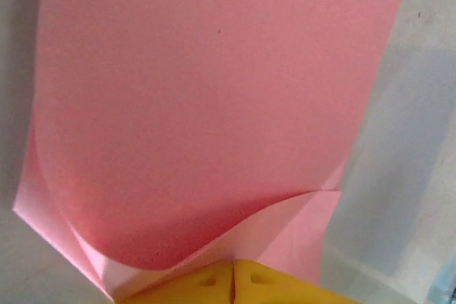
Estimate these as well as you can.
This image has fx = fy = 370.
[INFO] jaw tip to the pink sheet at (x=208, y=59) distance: 5.6 centimeters
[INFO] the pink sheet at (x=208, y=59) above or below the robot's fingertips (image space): above
